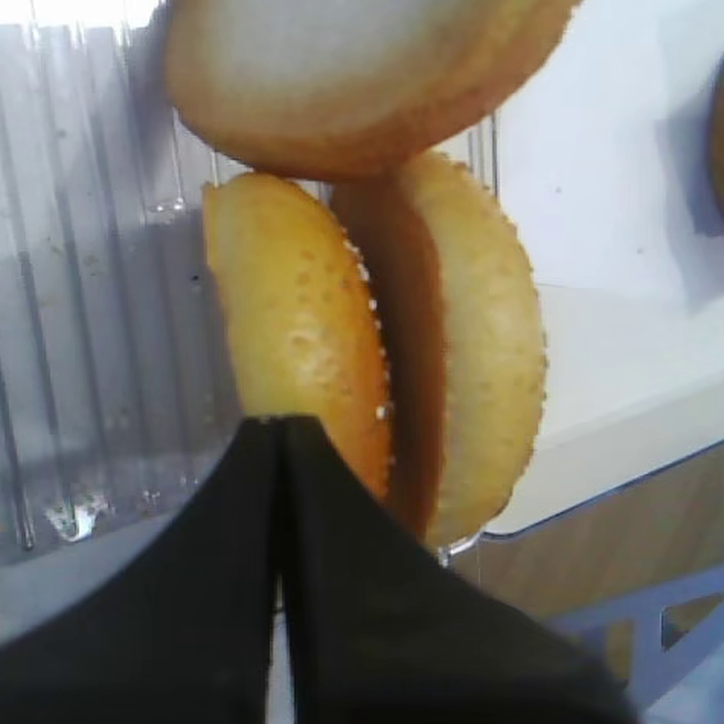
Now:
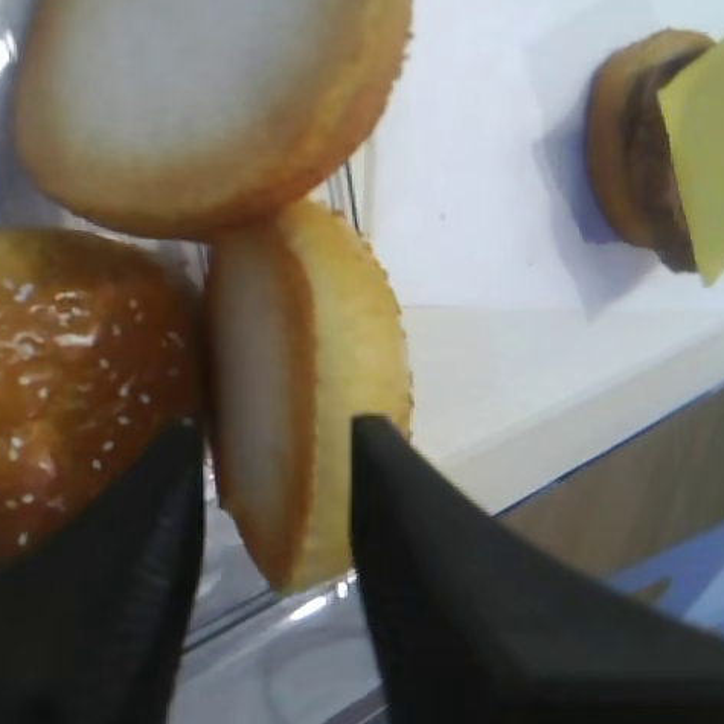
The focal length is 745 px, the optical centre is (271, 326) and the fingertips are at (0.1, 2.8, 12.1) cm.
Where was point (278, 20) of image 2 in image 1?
out of view
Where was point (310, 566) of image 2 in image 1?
[441, 526]
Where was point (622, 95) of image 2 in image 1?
out of view
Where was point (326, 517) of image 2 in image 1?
[460, 480]
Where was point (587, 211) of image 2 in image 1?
[702, 201]
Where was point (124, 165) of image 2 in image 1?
[272, 93]
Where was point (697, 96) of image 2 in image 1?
out of view
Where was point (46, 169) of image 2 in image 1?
[194, 100]
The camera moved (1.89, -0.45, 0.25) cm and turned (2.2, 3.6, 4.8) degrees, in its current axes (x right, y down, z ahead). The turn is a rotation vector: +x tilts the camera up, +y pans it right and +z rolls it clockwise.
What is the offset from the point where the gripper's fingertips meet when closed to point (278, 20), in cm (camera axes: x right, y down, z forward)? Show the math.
Match in image 1: out of view, so can't triangulate
Depth ~ 15.6 cm
Right of the camera = (x - centre x) * depth / focal length = (278 - 271) * 15.6 / 745 = 0.1 cm
Down from the camera = (y - centre y) * depth / focal length = (20 - 326) * 15.6 / 745 = -6.4 cm
Offset = (right, down, depth) - fingertips = (0.1, -6.4, 15.6) - (0.1, 2.8, 12.1) = (0.0, -9.2, 3.5) cm
If I closed now, would that point be between the fingertips? no
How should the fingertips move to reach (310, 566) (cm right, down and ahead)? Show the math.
Match in image 1: (441, 526)
Lens distortion: small
With the camera's turn undone = (441, 526) rotated by (-2.2, -3.6, -4.8) degrees = (411, 541)
Shift in x = 411 - 310 = 101 px
Pixels from centre = 411 - 271 = 140 px
Depth = (focal length * move right - pixels from centre * move ahead) / shift = (745 * 1.89 - 140 * 0.25) / 101 = (1408.05 - 35) / 101 = 1373.05 / 101 = 13.6 cm
Right of the camera = (x - centre x) * depth / focal length = (310 - 271) * 13.6 / 745 = 0.7 cm
Down from the camera = (y - centre y) * depth / focal length = (566 - 326) * 13.6 / 745 = 4.4 cm
Offset = (right, down, depth) - fingertips = (0.7, 4.4, 13.6) - (0.1, 2.8, 12.1) = (0.6, 1.6, 1.5) cm
If I closed now, would that point be between the fingertips? no
